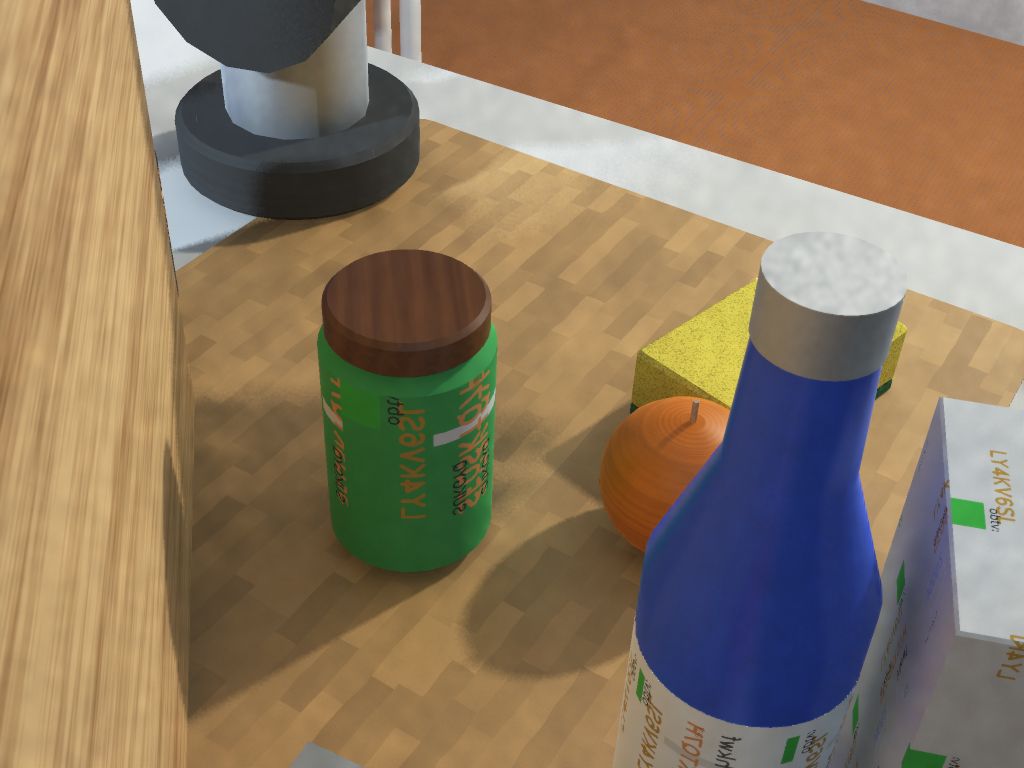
Depth of the bottle located at x=771, y=533 from the viewer in m? Tell me briefly. -> The bottle located at x=771, y=533 sits about 0.293 m away.
Tell me the distance from the viewpoint to the point at x=565, y=43. Give it in m. Tell me briefly. -> It's 2.515 m away.
Please tell me the depth of the jar located at x=408, y=408 as seen from the camera. Give it in m. Tell me briefly. -> 0.445 m.
Estimate how far from the lens the point at x=157, y=319 is. Give it in m. Tell me briefly. -> 0.460 m, roughly.
Depth to the point at x=8, y=643, please. Give it in m. Tell me briefly. -> That's 0.213 m.
Quick one: depth of the point at x=867, y=680 in m? Tell me briefly. -> About 0.379 m.
Tell me the distance from the viewpoint to the point at x=998, y=664. Give it in m. Tell me briefly. -> Depth: 0.282 m.
